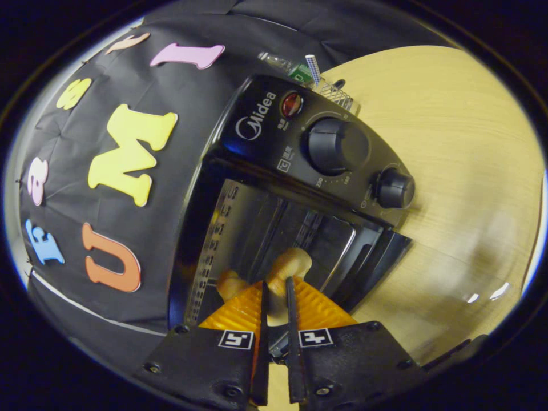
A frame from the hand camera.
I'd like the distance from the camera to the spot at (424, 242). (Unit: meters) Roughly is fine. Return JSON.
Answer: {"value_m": 0.15}
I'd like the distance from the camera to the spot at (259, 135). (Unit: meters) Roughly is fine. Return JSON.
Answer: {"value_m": 0.08}
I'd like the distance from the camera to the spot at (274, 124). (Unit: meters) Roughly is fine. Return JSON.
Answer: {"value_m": 0.08}
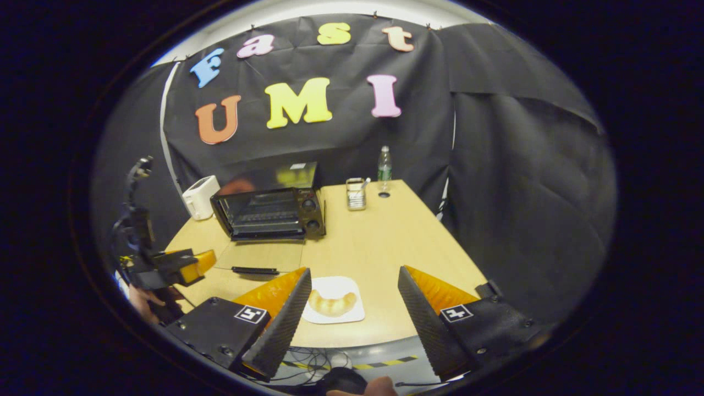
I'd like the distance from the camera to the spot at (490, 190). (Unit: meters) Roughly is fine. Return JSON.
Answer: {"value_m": 0.71}
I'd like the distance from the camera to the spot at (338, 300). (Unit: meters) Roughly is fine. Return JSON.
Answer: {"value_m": 0.32}
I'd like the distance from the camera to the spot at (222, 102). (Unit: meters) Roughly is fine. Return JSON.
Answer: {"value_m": 0.62}
